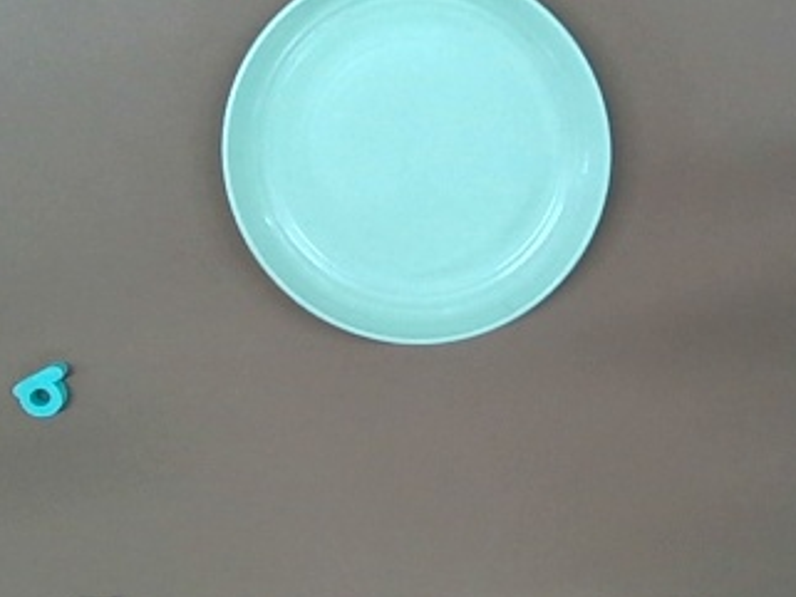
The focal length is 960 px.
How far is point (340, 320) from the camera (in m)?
0.52
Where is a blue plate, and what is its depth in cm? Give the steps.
Location: (415, 149)
Edges: (224, 151), (608, 151)
Size in the image = 608 - 224 = 384 px
Actual size ≈ 19.7 cm
Depth = focal length × actual size / size in the image = 960 × 19.7 / 384 = 49.2 cm
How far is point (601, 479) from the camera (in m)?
0.57
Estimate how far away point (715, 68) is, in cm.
50.7
